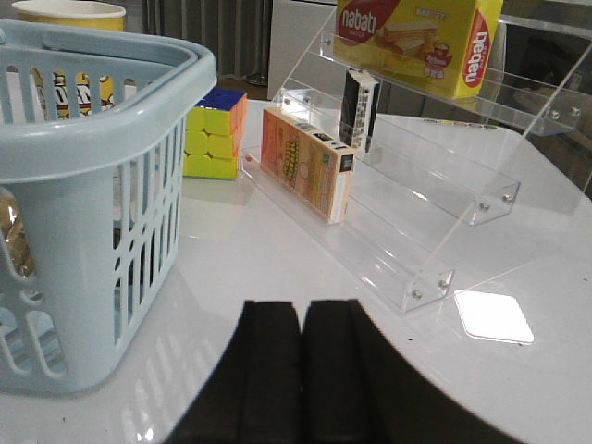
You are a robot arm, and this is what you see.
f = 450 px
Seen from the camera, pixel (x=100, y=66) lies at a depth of 14 in.
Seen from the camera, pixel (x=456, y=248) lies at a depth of 19 in.
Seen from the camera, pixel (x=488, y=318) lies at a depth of 15 in.
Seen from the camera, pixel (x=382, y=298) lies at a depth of 16 in.
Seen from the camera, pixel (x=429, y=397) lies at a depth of 3 in.
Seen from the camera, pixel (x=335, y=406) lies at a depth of 3 in.
